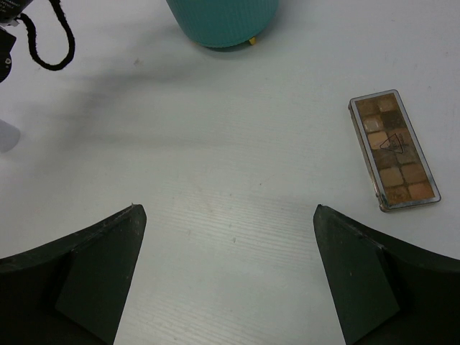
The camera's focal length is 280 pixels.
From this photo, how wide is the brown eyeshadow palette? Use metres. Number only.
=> 0.055
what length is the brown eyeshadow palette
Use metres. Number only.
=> 0.128
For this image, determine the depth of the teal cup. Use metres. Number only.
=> 0.338
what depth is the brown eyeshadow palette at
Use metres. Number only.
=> 0.280
